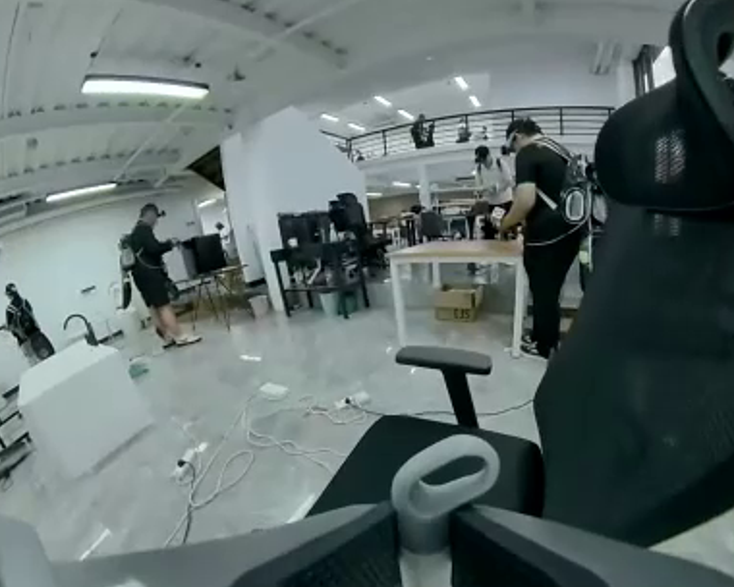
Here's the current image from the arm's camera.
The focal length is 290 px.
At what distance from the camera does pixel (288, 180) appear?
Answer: Approx. 4.68m.
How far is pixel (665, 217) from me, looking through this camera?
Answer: Approx. 0.21m.
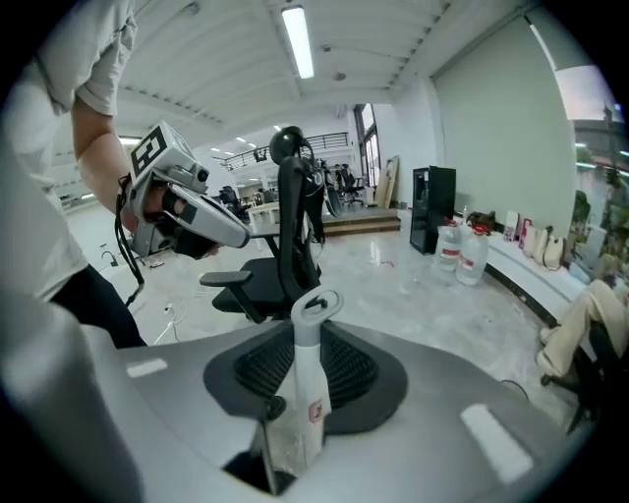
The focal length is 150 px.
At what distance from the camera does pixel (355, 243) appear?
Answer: Approx. 2.36m.
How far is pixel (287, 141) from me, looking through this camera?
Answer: Approx. 0.50m.
